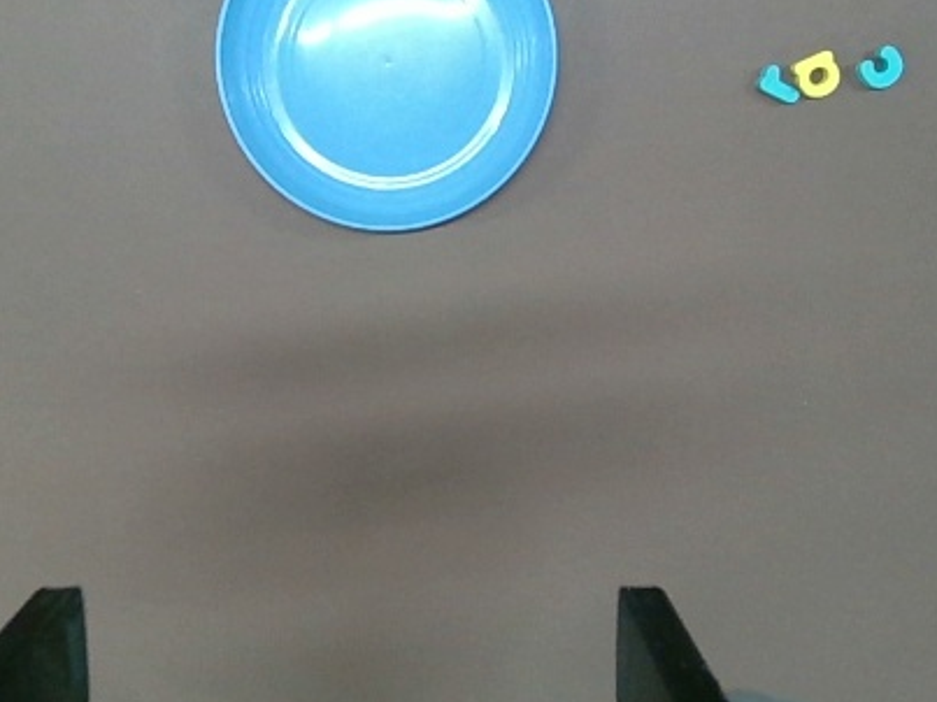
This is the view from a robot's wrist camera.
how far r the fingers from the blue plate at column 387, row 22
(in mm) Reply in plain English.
Around 426 mm, I'd say.
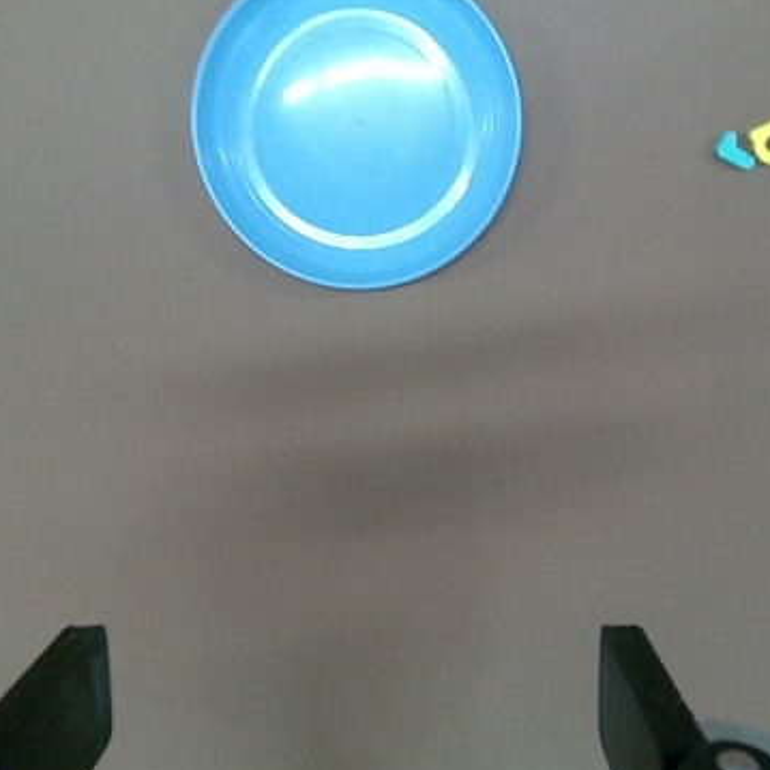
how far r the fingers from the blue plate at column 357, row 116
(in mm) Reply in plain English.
Around 401 mm, I'd say.
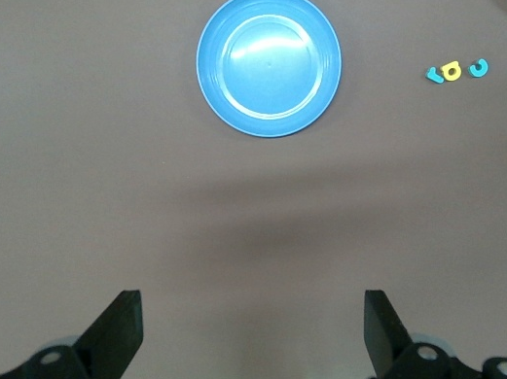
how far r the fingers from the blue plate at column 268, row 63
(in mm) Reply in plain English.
Around 415 mm, I'd say.
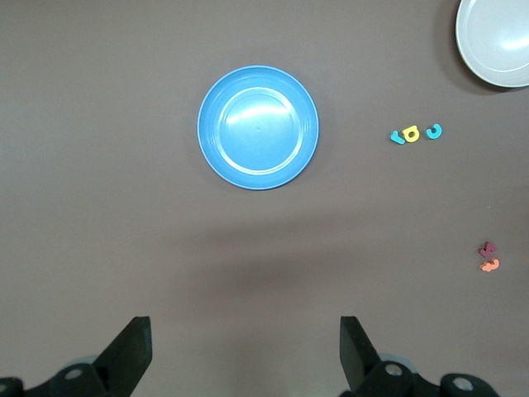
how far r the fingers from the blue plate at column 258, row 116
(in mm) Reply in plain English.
Around 426 mm, I'd say.
